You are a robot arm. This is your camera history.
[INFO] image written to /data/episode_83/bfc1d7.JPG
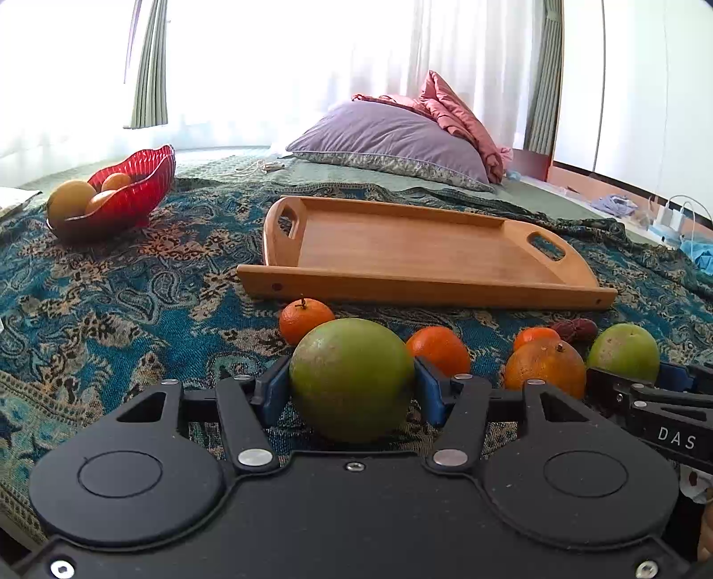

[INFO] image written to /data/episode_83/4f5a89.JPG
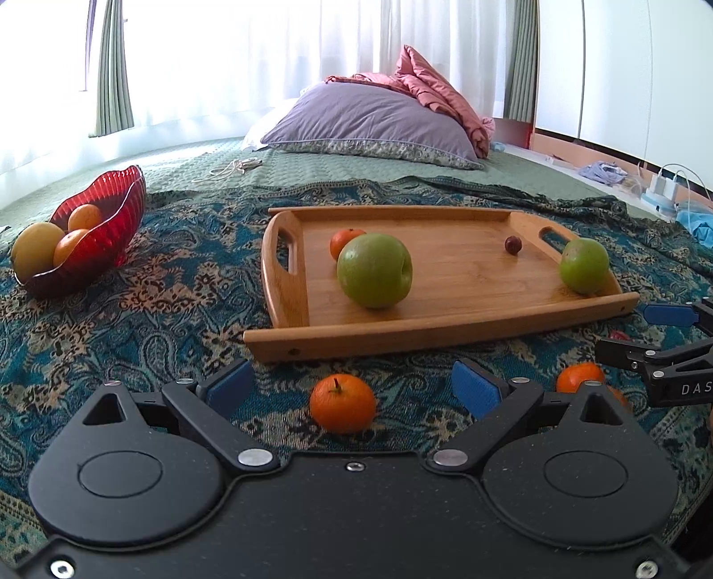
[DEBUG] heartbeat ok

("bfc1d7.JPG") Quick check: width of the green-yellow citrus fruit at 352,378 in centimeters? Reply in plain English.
Looks like 4.8cm.
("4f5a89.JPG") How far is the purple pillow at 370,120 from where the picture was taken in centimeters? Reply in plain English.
Roughly 92.0cm from the viewpoint.
